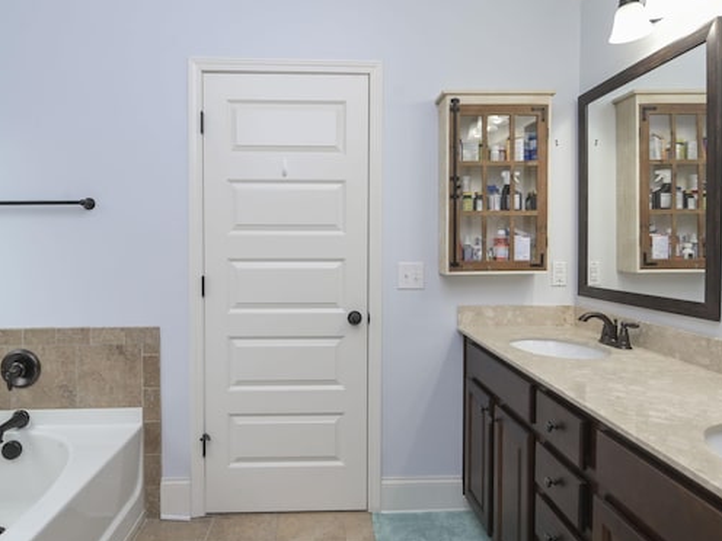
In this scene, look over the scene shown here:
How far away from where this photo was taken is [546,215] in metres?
2.13

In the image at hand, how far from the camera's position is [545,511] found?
139cm

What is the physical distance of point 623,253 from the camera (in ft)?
6.34

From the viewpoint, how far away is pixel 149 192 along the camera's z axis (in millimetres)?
2251

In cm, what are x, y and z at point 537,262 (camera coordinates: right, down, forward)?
(82, -3, 215)

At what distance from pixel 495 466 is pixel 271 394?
108 cm

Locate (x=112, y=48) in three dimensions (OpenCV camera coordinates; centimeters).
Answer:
(-116, -104, 225)

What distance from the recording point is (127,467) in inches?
82.8

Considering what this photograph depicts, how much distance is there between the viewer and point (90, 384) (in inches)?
88.0

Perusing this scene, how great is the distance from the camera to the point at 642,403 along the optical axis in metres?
1.13

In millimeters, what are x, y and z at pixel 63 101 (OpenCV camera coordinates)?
(-1390, -789, 2240)

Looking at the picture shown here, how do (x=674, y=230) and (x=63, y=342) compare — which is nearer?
(x=674, y=230)

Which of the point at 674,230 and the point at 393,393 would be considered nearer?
the point at 674,230

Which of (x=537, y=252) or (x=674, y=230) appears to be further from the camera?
(x=537, y=252)

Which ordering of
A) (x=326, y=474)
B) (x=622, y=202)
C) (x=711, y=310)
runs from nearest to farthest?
(x=711, y=310), (x=622, y=202), (x=326, y=474)

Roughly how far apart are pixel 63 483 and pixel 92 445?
343 mm

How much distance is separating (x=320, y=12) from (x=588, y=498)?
226 cm

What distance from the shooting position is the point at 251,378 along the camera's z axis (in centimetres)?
226

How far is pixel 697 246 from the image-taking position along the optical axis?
1.55m

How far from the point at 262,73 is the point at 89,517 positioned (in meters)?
2.00

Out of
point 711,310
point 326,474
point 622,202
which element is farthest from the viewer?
point 326,474

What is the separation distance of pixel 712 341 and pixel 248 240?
1.89 metres

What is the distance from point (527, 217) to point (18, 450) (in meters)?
2.53
